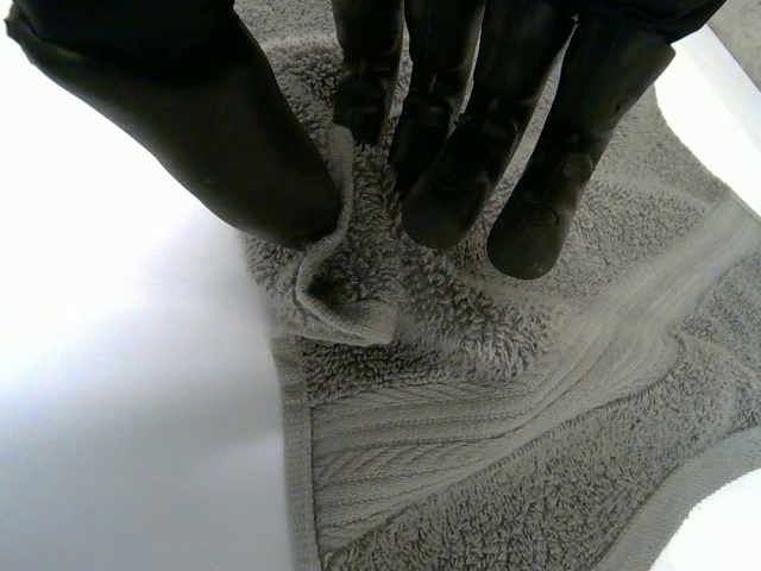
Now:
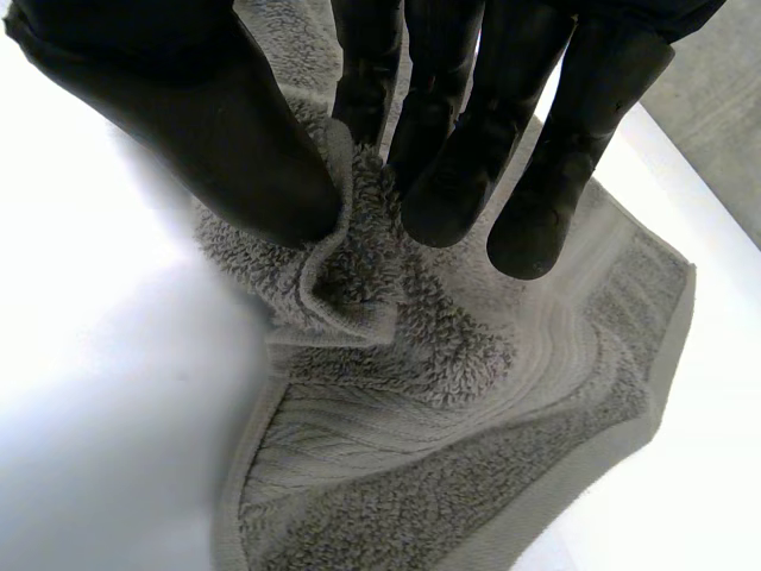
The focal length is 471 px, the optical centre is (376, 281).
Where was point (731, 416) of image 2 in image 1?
out of view
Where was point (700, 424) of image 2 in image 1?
out of view
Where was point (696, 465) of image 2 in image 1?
out of view
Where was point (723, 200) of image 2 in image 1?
out of view
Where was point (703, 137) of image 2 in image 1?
out of view
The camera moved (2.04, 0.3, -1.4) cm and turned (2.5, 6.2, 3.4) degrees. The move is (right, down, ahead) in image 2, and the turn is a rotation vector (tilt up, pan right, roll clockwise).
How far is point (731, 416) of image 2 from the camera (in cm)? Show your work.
Match in image 1: out of view, so can't triangulate
Depth by eye ~ 30.6 cm
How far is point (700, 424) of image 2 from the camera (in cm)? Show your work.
Match in image 1: out of view, so can't triangulate
Depth by eye ~ 28.3 cm
